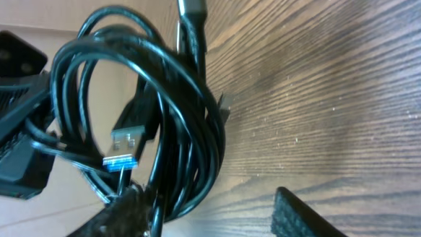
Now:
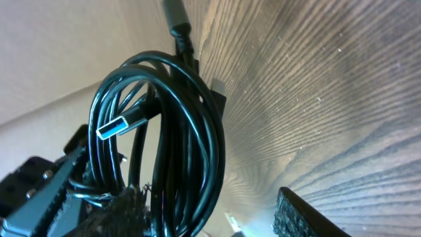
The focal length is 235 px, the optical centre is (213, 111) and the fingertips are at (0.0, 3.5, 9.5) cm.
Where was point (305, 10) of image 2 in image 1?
[322, 67]
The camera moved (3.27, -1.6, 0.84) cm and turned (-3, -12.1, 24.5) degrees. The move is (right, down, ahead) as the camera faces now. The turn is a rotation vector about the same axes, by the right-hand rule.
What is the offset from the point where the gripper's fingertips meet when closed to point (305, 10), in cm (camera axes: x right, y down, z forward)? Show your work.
Match in image 1: (322, 67)
Lens distortion: small
Corrected for the turn = (322, 67) rotated by (3, 12.1, -24.5) degrees = (354, -11)
Disparity in x = 354 - 305 = 49 px
Pixels from centre = 354 - 213 = 141 px
Depth = (focal length · move right - pixels from centre · move ahead) / disparity = (235 · 3.27 - 141 · 0.84) / 49 = (768.45 - 118.44) / 49 = 650.01 / 49 = 13.3 cm
Right of the camera = (x - centre x) · depth / focal length = (305 - 213) · 13.3 / 235 = 5.2 cm
Down from the camera = (y - centre y) · depth / focal length = (10 - 111) · 13.3 / 235 = -5.7 cm
Offset = (right, down, depth) - fingertips = (5.2, -5.7, 13.3) - (0.0, 3.5, 9.5) = (5.2, -9.2, 3.8) cm
Would the fingertips close on that exact spot? no
